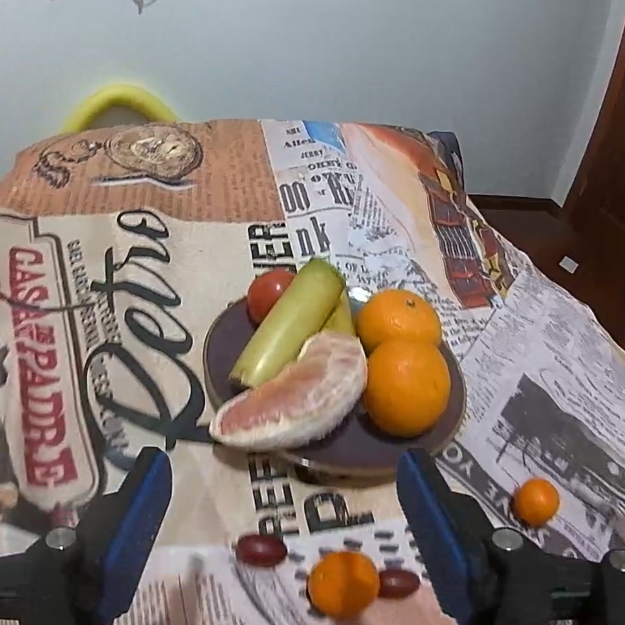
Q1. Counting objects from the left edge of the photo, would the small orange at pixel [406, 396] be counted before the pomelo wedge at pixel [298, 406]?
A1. No.

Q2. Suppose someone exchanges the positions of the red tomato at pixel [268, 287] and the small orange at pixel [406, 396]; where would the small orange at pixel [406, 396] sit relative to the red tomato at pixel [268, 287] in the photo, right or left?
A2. Left.

